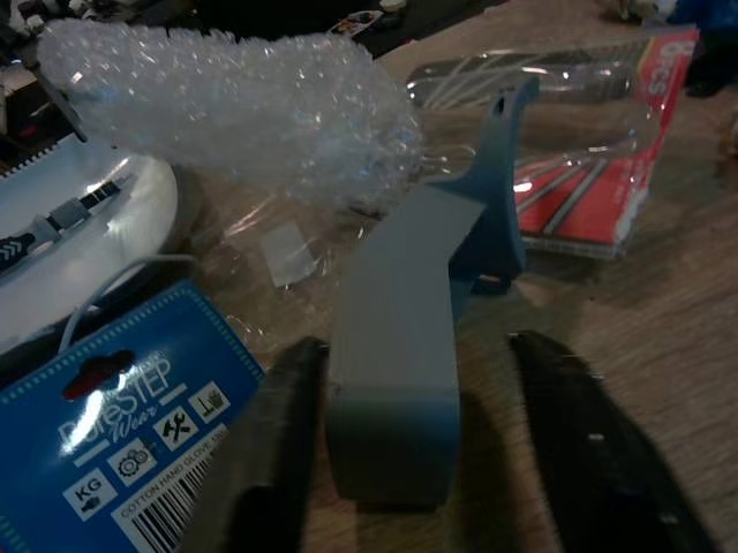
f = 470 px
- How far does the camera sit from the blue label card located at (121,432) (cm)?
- Roughly 12.2 centimeters
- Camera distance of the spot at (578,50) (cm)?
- Roughly 19.9 centimeters
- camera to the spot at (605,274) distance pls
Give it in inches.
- Roughly 6.2 inches
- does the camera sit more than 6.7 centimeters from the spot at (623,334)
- Yes
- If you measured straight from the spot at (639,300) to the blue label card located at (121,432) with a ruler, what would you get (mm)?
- Roughly 156 millimeters
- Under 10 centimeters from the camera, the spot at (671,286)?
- No
